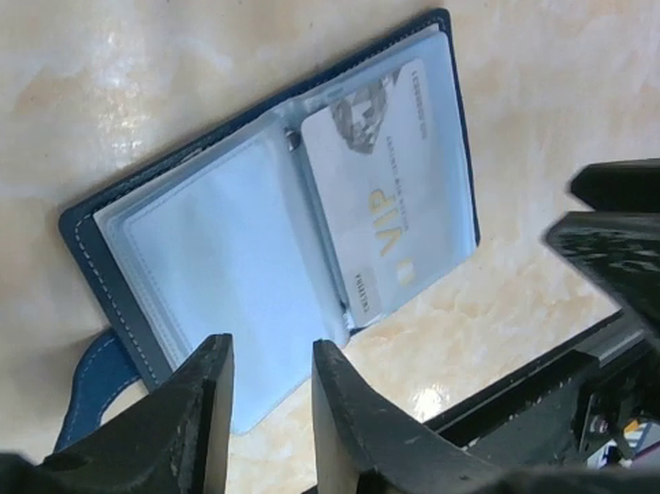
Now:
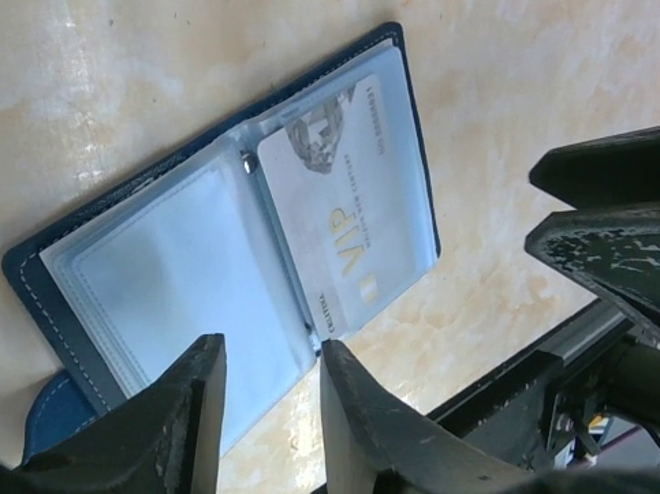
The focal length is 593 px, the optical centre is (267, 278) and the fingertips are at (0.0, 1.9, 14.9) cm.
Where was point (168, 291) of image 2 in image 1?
[212, 259]
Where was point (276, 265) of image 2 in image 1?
[314, 241]
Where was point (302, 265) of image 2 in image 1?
[340, 243]
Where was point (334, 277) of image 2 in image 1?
[371, 257]
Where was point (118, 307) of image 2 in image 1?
[164, 271]
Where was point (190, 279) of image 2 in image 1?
[232, 248]
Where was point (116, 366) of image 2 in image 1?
[159, 328]
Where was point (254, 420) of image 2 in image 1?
[286, 394]
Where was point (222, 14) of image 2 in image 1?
out of view
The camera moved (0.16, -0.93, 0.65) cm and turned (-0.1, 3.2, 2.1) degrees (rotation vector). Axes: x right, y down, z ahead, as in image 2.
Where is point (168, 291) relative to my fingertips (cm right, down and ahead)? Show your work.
Same point in image 1: (212, 259)
Lens distortion: small
Corrected for the turn = (212, 259) rotated by (0.1, -3.2, -2.1) degrees = (178, 260)
Shift in y = 260 − 291 = -31 px
Pixels from centre = 260 − 278 = -18 px
Depth = (focal length × move down − pixels from centre × move ahead) ÷ shift = (593 × (-0.93) − (-18) × 0.65) ÷ (-31) = (-551.49 − (-11.7)) ÷ (-31) = -539.79 ÷ (-31) = 17.4 cm
Right of the camera = (x − centre x) × depth ÷ focal length = (168 − 267) × 17.4 ÷ 593 = -2.9 cm
Down from the camera = (y − centre y) × depth ÷ focal length = (291 − 278) × 17.4 ÷ 593 = 0.4 cm
From the fingertips = (right, down, depth) − fingertips = (-2.9, 0.4, 17.4) − (0.0, 1.9, 14.9) = (-2.9, -1.5, 2.5) cm
Would closing now pinch that exact spot? no
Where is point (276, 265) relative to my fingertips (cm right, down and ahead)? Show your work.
Same point in image 1: (314, 241)
Lens distortion: small
Corrected for the turn = (314, 241) rotated by (0.1, -3.2, -2.1) degrees = (279, 239)
Shift in y = 239 − 265 = -26 px
Pixels from centre = 239 − 278 = -39 px
Depth = (focal length × move down − pixels from centre × move ahead) ÷ shift = (593 × (-0.93) − (-39) × 0.65) ÷ (-26) = (-551.49 − (-25.35)) ÷ (-26) = -526.14 ÷ (-26) = 20.2 cm
Right of the camera = (x − centre x) × depth ÷ focal length = (276 − 267) × 20.2 ÷ 593 = 0.3 cm
Down from the camera = (y − centre y) × depth ÷ focal length = (265 − 278) × 20.2 ÷ 593 = -0.4 cm
From the fingertips = (right, down, depth) − fingertips = (0.3, -0.4, 20.2) − (0.0, 1.9, 14.9) = (0.3, -2.3, 5.3) cm
Would closing now pinch that exact spot? no
